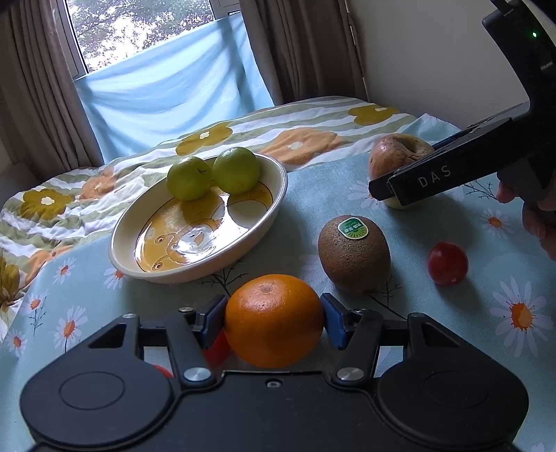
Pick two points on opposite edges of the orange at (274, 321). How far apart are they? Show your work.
Physical span ≈ 5.0 cm
Endpoints: (224, 321), (323, 321)
Span in pixels = 323 − 224 = 99 px
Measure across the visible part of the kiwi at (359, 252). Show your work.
Physical span ≈ 4.7 cm
Endpoints: (320, 261), (388, 247)
Span in pixels = √((388 − 320)² + (261 − 247)²) = 69 px
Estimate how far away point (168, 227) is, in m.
0.275
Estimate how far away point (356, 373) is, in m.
0.061
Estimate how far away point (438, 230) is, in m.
0.192
